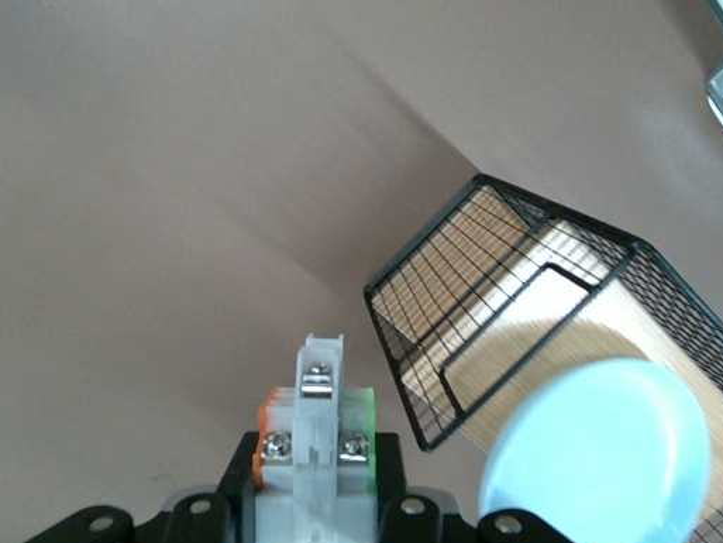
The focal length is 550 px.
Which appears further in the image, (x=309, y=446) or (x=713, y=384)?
(x=713, y=384)

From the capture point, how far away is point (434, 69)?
472mm

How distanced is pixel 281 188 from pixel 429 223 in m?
0.140

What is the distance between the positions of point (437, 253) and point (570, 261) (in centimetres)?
17.3

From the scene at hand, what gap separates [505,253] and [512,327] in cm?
5.1

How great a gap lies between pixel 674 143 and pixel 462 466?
0.390 m

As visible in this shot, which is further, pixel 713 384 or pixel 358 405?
pixel 713 384

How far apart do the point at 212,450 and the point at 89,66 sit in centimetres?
37.7

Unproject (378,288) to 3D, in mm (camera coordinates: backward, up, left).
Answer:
(-514, -16, -16)

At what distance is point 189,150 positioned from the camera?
1.539ft

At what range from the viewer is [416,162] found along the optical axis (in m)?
0.494

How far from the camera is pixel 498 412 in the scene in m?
0.377

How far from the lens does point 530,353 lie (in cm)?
28.4

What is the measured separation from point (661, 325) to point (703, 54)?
0.277 m

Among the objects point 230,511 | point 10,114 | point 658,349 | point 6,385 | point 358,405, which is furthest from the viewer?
point 6,385

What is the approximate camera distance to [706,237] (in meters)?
0.548

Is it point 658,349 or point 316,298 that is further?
point 316,298

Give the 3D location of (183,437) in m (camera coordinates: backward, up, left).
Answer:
(-0.550, -0.169, 0.181)

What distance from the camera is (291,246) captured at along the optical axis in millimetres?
504

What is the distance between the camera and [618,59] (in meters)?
0.487

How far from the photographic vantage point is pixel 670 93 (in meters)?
0.502

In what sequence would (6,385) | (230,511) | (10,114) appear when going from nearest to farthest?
1. (230,511)
2. (10,114)
3. (6,385)

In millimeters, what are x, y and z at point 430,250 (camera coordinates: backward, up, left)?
(-488, 19, -61)
